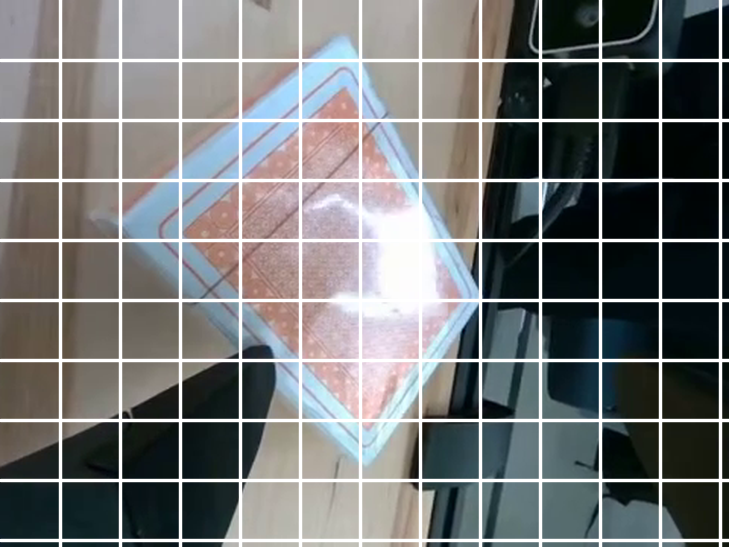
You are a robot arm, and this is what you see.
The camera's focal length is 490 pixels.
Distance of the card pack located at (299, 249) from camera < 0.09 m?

no

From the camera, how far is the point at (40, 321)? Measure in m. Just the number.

0.099

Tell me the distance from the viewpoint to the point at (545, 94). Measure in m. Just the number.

0.179

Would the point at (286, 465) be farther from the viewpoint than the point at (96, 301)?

yes

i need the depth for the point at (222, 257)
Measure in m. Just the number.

0.110

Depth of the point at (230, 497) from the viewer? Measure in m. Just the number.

0.086

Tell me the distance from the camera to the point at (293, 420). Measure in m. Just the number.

0.141

